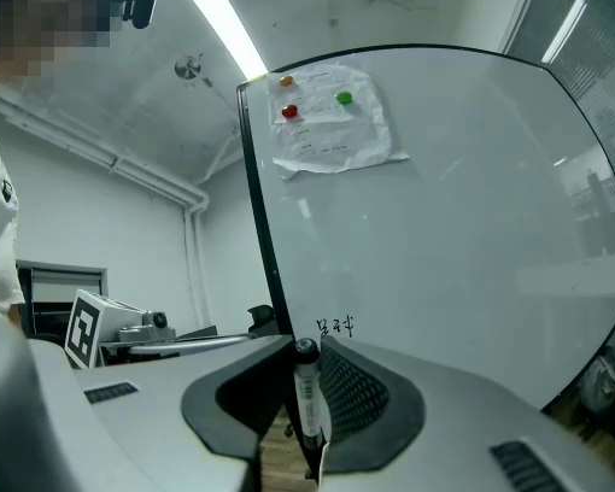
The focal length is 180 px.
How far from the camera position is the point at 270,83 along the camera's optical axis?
12.74 inches

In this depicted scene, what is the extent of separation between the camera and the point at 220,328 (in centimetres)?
226.6

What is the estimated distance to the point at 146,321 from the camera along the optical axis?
0.15m

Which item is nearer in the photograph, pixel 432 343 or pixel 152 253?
pixel 432 343

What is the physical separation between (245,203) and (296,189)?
245.3cm

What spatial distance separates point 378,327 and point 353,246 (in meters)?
0.11

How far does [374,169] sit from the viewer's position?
25.0 centimetres

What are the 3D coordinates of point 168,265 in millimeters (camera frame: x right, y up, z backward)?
(-1762, -248, -1976)

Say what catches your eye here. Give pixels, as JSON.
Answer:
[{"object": "marker", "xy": [308, 406]}]

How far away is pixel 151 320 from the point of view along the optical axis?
15.3 cm

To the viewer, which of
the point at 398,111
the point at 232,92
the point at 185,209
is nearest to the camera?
the point at 398,111

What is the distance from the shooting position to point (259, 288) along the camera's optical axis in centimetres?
225.0

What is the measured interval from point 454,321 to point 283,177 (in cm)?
32.6

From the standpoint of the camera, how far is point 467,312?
0.20 metres

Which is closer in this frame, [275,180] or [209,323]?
[275,180]

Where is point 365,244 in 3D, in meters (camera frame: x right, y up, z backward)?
(0.079, 0.003, -0.238)

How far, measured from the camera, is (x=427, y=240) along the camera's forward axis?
0.22 m

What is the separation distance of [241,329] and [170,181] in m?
2.13
